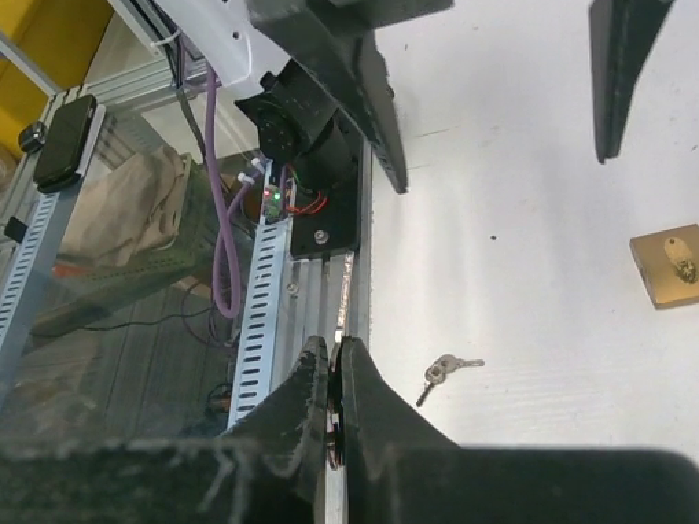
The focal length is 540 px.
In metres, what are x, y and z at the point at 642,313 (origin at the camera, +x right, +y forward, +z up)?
(0.207, 0.378, -0.037)

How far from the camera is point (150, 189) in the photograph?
3.124 feet

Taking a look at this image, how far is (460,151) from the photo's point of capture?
51.7cm

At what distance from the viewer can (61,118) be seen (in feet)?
2.648

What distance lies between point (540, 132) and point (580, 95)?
0.053 metres

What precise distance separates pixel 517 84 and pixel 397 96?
126 millimetres

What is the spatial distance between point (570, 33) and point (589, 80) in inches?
2.85

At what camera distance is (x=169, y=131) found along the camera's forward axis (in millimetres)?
893

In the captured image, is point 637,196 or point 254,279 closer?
point 637,196

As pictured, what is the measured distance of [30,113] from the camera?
7.661 feet

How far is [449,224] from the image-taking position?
47.7 centimetres

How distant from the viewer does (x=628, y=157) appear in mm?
448

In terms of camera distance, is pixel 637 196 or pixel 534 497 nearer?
pixel 534 497

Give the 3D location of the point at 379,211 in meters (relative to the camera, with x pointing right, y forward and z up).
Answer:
(0.029, 0.514, 0.047)

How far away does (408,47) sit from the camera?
0.628 metres

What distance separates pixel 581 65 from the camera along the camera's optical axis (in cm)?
51.8

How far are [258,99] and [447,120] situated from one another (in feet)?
0.660

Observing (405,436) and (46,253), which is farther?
(46,253)

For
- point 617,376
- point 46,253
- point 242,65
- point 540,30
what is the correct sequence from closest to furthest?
1. point 617,376
2. point 242,65
3. point 540,30
4. point 46,253

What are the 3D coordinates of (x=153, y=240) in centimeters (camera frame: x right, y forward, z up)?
(-32.8, 88.9, 3.5)

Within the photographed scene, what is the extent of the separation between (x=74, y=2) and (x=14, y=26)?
16.82 inches

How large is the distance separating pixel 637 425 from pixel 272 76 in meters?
0.367

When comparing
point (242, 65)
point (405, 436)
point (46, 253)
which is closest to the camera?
point (405, 436)
